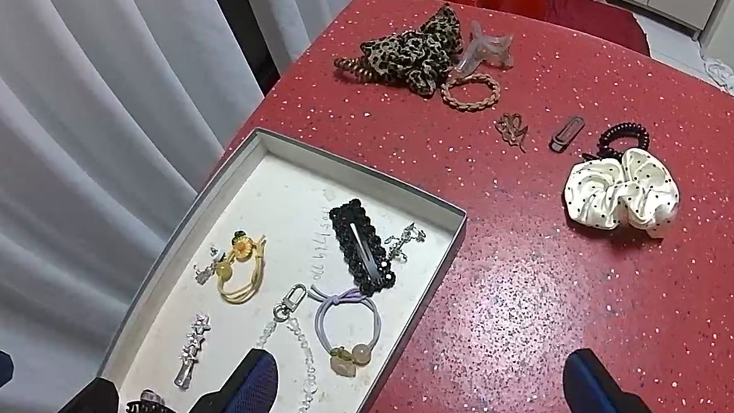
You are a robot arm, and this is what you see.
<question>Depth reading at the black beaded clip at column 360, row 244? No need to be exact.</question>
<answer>roughly 29 centimetres</answer>
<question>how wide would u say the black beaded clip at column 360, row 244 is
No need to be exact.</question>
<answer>roughly 3 centimetres</answer>
